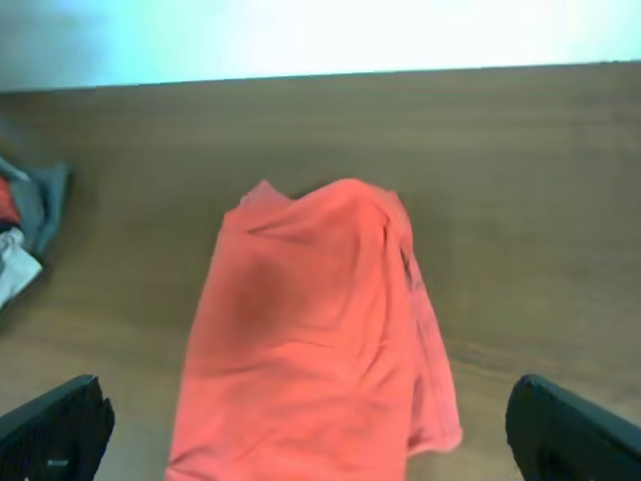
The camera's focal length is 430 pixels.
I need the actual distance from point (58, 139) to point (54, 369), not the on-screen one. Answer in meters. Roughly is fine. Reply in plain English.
Taking depth into account, point (58, 139) and point (54, 369) are 0.42 m apart.
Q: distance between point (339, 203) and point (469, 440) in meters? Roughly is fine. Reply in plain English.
Taking depth into account, point (339, 203) and point (469, 440) are 0.24 m apart.
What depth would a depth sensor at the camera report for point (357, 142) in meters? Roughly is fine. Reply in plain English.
The distance between the camera and point (357, 142) comes out to 0.56 m.
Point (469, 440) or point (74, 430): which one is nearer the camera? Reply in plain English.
Of point (469, 440) and point (74, 430), the camera is closer to point (74, 430).
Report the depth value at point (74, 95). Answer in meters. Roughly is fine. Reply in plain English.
The camera is separated from point (74, 95) by 0.78 m.
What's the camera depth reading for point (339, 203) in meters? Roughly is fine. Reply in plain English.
From where the picture was taken, point (339, 203) is about 0.44 m away.
